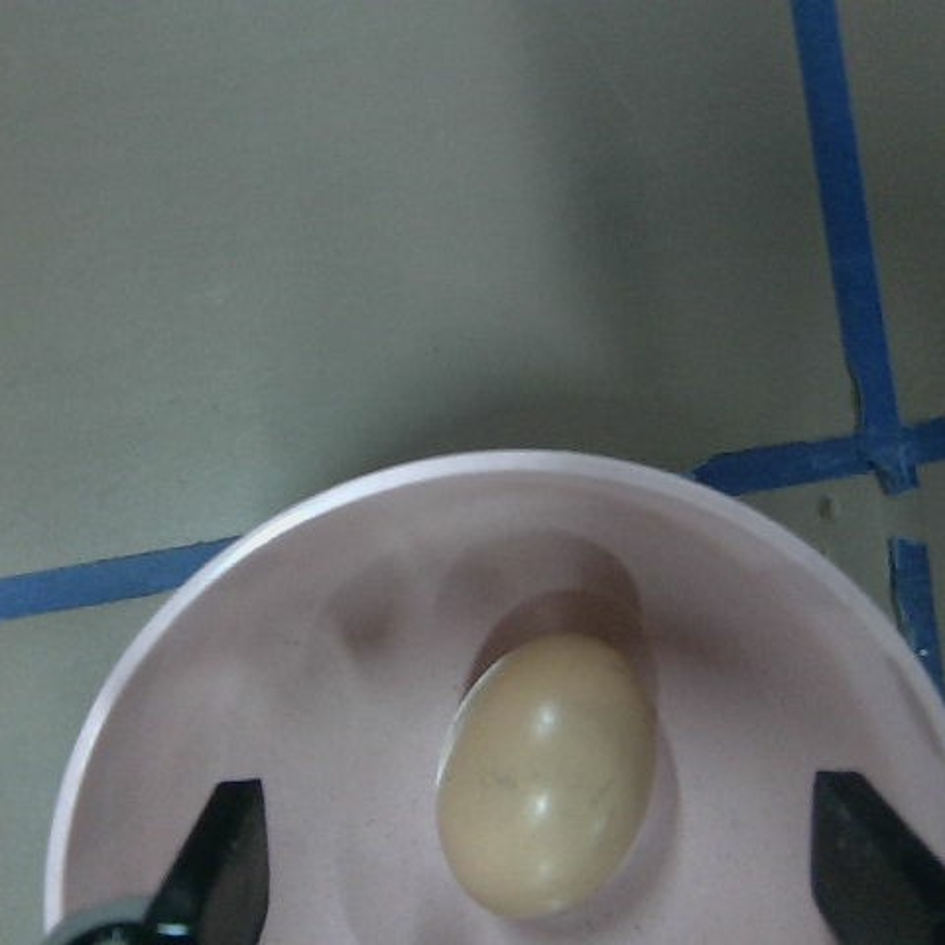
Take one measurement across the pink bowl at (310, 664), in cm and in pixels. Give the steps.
Actual span ≈ 13.2 cm
Edges: (99, 697), (938, 697)
Span in pixels = 938 − 99 = 839 px
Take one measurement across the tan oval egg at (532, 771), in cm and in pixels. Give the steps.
Actual span ≈ 4.1 cm
Edges: (450, 747), (646, 806)
Span in pixels = √((646 − 450)² + (806 − 747)²) = 205 px
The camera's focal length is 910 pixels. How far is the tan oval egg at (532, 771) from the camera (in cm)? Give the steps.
Distance = focal length × actual span ÷ span in pixels = 910 × 4.1 ÷ 205 = 18.2 cm
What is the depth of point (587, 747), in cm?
17.9
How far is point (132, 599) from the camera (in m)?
0.214
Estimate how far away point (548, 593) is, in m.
0.201
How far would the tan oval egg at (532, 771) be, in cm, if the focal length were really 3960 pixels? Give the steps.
Distance = focal length × actual span ÷ span in pixels = 3960 × 4.1 ÷ 205 = 79.2 cm
